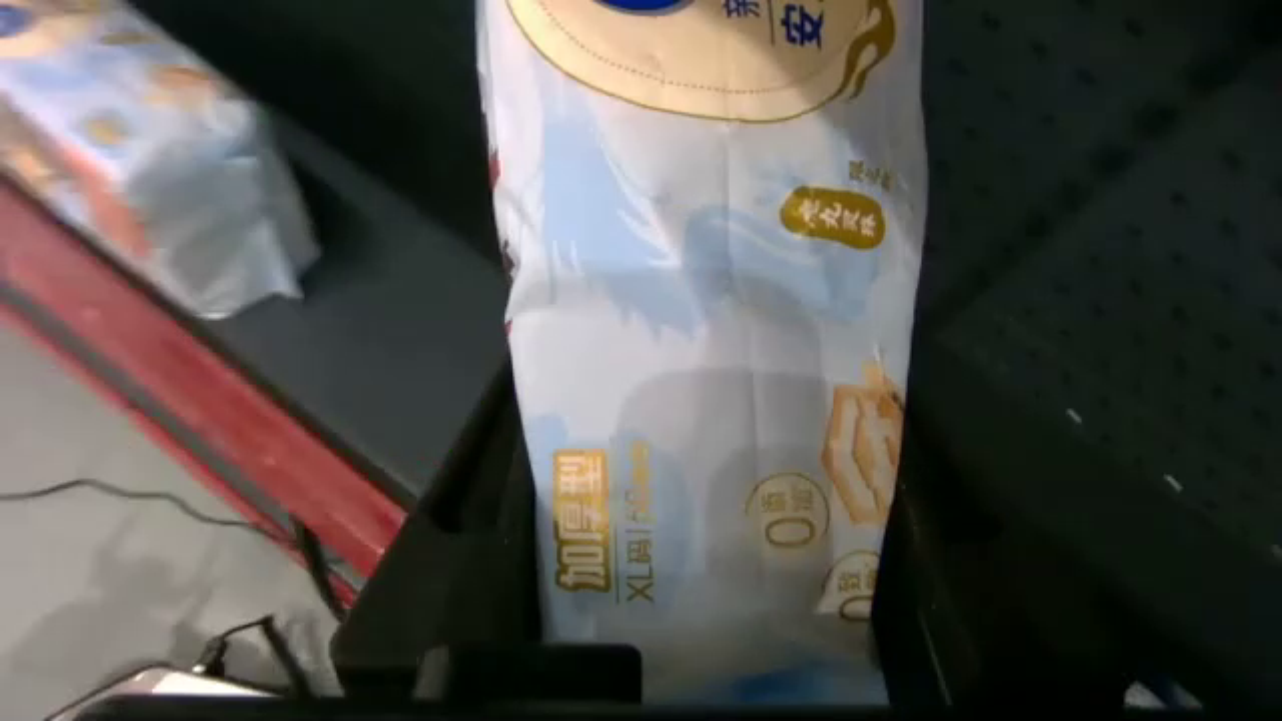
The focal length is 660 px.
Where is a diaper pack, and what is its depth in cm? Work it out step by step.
Position in the image: (702, 401)
Edge pixels: (509, 352), (910, 352)
Apparent span = 910 - 509 = 401 px
Actual span: about 5.2 cm
Depth = focal length * actual span / apparent span = 660 * 5.2 / 401 = 8.6 cm
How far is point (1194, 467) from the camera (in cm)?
38.2
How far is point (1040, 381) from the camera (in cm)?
40.6
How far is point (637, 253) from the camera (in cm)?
8.3
